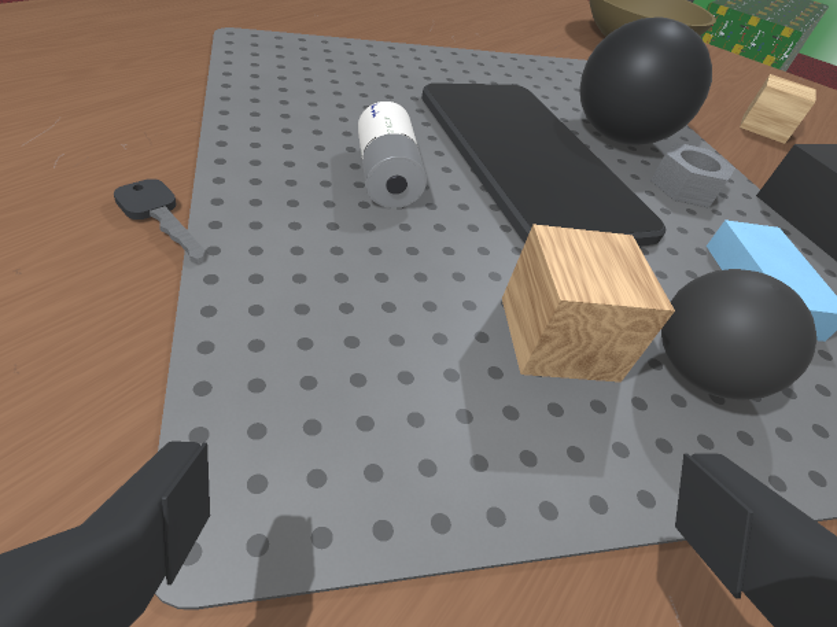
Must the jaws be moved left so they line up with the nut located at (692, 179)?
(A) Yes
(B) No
(B) No

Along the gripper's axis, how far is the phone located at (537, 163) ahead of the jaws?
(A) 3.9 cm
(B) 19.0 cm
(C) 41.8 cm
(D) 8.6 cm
(B) 19.0 cm

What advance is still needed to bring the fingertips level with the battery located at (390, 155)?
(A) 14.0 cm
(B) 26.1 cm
(A) 14.0 cm

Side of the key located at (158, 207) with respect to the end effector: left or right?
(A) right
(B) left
(B) left

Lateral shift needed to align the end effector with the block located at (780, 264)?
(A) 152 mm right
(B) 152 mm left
(A) 152 mm right

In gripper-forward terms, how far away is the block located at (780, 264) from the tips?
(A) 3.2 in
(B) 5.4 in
(B) 5.4 in

